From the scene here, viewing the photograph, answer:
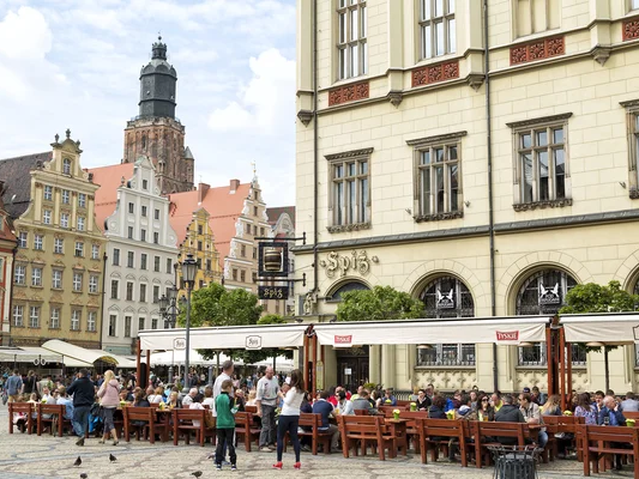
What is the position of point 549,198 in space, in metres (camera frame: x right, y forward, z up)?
(6.88, 26.09, 1.24)

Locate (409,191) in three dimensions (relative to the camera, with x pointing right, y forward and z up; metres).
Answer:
(2.99, 28.95, 1.61)

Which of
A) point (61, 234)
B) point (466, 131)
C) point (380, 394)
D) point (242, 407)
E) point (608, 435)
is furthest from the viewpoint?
point (61, 234)

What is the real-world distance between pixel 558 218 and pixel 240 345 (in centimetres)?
1044

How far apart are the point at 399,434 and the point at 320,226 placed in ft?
50.1

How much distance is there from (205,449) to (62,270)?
4828 cm

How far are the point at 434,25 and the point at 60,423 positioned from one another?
17.7 meters

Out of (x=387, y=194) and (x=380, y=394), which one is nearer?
(x=380, y=394)

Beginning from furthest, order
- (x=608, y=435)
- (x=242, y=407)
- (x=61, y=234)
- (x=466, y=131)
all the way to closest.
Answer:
(x=61, y=234)
(x=466, y=131)
(x=242, y=407)
(x=608, y=435)

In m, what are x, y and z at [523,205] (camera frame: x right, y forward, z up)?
(6.17, 26.40, 1.03)

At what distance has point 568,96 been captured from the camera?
25.9 metres

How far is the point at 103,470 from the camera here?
13.9 meters

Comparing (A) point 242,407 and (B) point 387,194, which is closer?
(A) point 242,407

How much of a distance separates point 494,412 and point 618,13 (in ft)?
45.9

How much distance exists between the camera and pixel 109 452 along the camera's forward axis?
16.9 metres

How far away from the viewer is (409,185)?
95.1 ft

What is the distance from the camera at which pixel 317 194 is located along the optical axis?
31330 mm

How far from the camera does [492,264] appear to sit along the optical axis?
1050 inches

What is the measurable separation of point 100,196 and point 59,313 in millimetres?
11549

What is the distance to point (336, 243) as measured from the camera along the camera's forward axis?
30.5 meters

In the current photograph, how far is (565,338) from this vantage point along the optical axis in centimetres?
1710

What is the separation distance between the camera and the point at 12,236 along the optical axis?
59.3 metres

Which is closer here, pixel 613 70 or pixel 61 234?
pixel 613 70
